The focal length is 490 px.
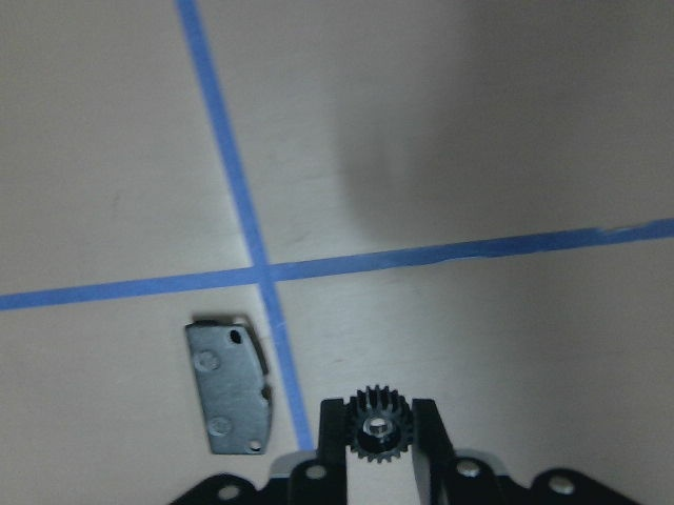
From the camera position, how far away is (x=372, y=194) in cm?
25.0

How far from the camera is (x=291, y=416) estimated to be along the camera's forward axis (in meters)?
0.299

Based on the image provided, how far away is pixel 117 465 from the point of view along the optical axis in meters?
0.325

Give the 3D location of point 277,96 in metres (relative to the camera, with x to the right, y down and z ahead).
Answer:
(-0.030, -0.077, 0.239)

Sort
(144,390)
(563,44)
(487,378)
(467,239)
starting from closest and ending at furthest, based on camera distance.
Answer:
(563,44), (467,239), (487,378), (144,390)

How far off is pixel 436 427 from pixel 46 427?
29.5cm

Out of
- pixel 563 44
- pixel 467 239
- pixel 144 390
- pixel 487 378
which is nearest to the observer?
pixel 563 44

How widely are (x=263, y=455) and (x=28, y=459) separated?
165mm

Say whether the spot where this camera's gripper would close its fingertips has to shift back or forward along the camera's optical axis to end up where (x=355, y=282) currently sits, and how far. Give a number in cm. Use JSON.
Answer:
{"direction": "forward", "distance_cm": 10.6}

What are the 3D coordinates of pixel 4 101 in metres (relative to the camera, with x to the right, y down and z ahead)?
(-0.174, -0.079, 0.252)

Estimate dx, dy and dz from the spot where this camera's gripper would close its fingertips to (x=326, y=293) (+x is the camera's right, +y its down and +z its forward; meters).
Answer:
(-0.020, -0.036, 0.109)

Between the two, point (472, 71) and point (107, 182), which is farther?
point (107, 182)

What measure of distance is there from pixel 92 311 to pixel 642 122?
12.15 inches

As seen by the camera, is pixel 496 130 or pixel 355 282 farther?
pixel 355 282

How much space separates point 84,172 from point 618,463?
34.6 cm

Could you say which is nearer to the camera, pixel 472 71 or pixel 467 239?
pixel 472 71

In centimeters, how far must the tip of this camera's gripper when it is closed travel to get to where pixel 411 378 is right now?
12.6

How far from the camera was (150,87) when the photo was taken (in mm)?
243

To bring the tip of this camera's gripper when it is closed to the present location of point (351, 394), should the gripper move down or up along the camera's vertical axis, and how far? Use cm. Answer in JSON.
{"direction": "down", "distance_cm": 2.5}

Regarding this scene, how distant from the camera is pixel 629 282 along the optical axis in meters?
0.252

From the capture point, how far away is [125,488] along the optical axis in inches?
13.02

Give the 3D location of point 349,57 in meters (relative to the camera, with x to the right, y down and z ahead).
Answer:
(0.004, -0.093, 0.230)

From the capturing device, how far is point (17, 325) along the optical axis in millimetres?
296

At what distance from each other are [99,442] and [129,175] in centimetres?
18.2

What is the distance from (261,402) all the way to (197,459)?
72 mm

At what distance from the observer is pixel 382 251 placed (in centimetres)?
25.9

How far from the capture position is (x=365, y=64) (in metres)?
0.230
